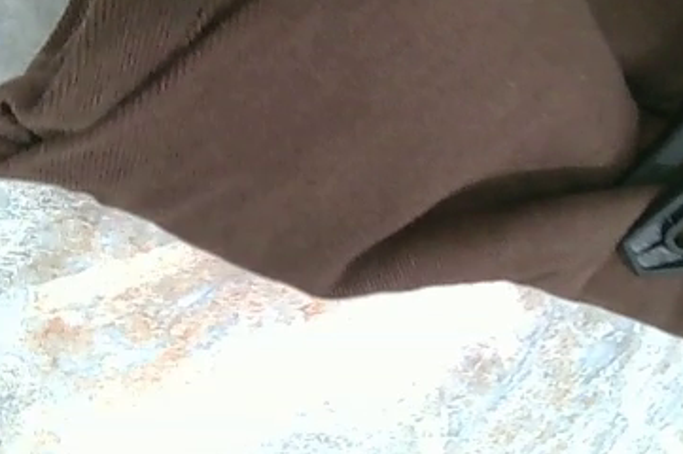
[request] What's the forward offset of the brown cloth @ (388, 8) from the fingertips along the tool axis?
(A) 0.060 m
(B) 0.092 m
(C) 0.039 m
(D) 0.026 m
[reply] (B) 0.092 m
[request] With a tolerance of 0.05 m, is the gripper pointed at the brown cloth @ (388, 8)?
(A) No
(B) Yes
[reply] (B) Yes
